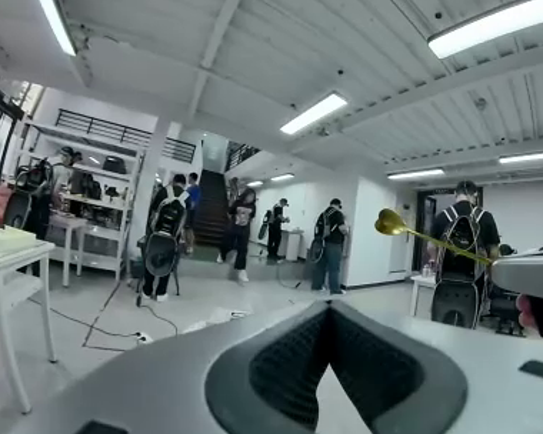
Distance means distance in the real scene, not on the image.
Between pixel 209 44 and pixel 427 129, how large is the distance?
3.140 metres

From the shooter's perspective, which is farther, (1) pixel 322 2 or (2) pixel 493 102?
(2) pixel 493 102

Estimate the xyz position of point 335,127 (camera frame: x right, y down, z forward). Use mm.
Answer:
(941, -1388, 3039)

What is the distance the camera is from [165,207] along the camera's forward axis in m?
2.306

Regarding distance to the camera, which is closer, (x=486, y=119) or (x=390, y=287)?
(x=486, y=119)

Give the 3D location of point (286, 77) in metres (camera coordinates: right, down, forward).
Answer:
(0.116, -1.688, 2.325)

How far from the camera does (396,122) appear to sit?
2.628m

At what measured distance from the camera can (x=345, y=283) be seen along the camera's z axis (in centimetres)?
410.0

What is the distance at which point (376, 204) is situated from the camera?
4367 millimetres

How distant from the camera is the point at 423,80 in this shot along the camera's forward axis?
1.662 meters

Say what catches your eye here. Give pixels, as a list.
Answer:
- spoon [422,234]

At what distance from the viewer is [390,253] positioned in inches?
182.26

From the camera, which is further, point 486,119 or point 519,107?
point 486,119

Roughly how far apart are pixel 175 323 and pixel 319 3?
10.574 feet

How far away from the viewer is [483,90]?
1.388 meters

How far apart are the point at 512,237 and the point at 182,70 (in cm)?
690.9

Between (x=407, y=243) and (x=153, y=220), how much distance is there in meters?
5.590

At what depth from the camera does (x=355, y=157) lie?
166.21 inches
